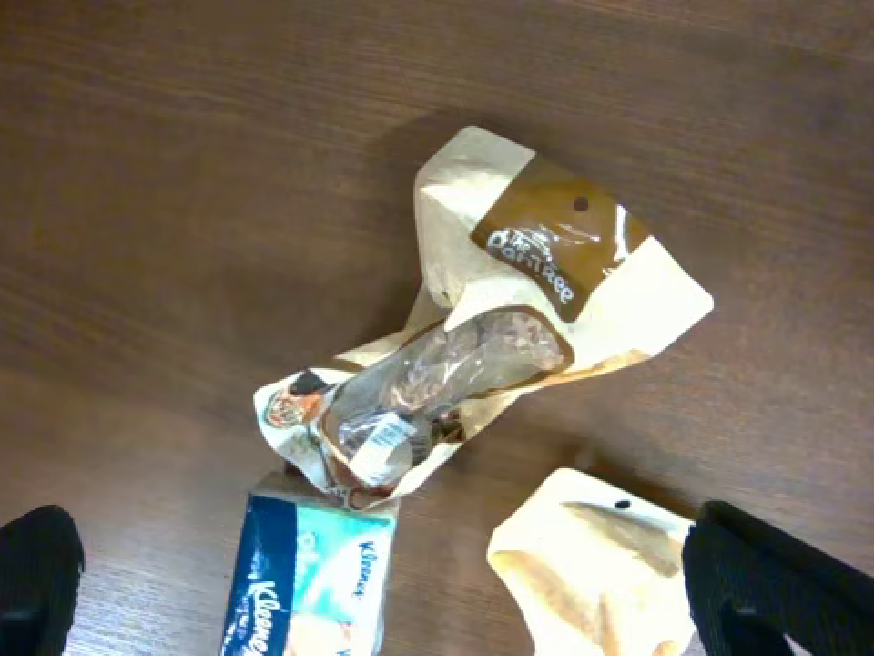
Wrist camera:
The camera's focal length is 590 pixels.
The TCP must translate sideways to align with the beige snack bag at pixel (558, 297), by 7.9 centimetres right.
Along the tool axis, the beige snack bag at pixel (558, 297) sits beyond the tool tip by 20.1 centimetres.
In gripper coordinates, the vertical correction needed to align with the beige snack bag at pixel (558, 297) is 4.3 centimetres down.
